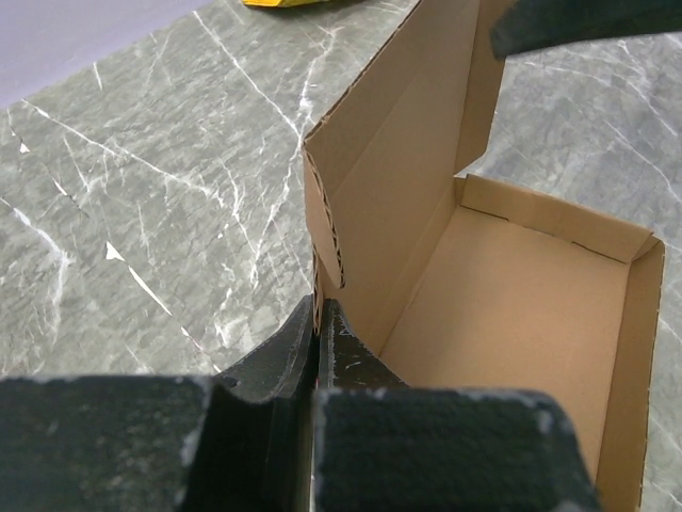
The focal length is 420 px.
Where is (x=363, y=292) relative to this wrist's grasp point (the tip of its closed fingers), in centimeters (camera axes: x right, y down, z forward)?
(1.7, -0.2, 4.4)

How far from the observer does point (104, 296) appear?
1.048 feet

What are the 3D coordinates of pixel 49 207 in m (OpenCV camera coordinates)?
(-0.265, -0.047, 0.377)

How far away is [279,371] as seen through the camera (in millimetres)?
83

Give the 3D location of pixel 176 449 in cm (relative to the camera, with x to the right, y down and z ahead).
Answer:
(-1.2, 1.4, 3.1)

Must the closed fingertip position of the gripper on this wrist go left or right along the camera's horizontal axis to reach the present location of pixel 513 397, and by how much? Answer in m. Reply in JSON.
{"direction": "right", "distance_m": 0.020}

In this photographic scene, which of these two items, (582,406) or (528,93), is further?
(528,93)

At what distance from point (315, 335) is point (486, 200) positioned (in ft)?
0.798

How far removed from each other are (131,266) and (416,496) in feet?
1.147

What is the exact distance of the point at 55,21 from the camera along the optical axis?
1.554ft

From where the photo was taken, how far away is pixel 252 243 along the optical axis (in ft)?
1.102

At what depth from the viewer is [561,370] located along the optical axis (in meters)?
0.256

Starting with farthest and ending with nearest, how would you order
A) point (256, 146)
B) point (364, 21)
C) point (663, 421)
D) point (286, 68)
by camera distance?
point (364, 21) → point (286, 68) → point (256, 146) → point (663, 421)

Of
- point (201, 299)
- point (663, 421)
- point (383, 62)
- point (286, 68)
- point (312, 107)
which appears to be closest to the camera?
point (383, 62)

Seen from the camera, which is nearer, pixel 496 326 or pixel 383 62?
pixel 383 62

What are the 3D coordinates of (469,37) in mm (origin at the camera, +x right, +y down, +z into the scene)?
(66, -112, 209)

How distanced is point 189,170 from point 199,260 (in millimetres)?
107

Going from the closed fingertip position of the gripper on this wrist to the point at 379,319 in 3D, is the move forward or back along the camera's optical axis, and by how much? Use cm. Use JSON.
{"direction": "forward", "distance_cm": 8.9}

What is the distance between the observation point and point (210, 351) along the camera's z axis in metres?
0.287

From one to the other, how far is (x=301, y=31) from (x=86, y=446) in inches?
22.04

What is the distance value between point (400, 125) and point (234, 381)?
127mm

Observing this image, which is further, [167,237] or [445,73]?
[167,237]

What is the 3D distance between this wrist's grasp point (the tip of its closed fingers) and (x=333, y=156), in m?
0.054

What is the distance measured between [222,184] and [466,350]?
0.821 feet

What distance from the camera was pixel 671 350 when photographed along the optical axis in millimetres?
262

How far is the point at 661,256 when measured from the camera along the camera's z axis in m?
0.267

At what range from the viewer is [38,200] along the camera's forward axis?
38.4 centimetres
